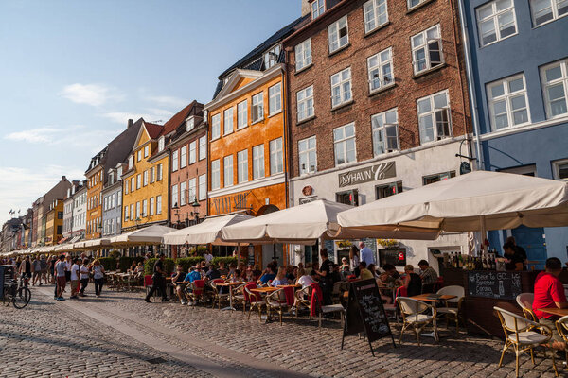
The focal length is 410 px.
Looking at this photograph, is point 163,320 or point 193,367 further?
point 163,320

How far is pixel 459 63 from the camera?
1556cm

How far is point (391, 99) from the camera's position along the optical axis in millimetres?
18016

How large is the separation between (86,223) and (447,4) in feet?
196

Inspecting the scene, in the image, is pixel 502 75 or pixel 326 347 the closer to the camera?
pixel 326 347

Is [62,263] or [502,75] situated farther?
[62,263]

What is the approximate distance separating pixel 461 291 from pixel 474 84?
31.2 ft

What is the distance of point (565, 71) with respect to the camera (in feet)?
43.2

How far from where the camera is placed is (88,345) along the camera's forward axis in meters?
8.27

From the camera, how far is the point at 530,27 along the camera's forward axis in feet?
45.6

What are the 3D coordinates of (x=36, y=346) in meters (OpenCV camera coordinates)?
(-4.98, 3.17, 8.30)

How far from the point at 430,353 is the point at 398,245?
1065 cm

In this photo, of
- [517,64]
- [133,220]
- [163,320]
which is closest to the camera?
[163,320]

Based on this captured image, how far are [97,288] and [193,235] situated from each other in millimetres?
7753

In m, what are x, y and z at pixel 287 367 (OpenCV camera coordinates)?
(0.05, 2.75, 6.35)

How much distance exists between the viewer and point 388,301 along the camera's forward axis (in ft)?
32.4

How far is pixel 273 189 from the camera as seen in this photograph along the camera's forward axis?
24094 millimetres

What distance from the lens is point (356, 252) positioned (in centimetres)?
1395

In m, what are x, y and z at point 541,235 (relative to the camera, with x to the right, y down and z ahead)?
(8.51, 1.55, 13.66)

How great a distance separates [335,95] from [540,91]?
950 centimetres

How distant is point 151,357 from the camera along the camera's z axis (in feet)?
23.7

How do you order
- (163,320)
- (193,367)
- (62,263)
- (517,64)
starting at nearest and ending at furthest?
1. (193,367)
2. (163,320)
3. (517,64)
4. (62,263)

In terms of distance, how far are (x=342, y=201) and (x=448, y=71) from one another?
24.4 ft
